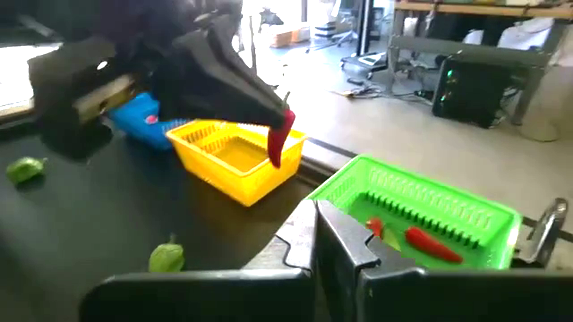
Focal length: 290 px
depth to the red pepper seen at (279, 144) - 21 centimetres
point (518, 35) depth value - 252 centimetres
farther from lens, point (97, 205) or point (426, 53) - point (426, 53)
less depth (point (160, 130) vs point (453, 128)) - point (160, 130)
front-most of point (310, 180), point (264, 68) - point (310, 180)
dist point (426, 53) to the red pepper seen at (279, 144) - 297 centimetres
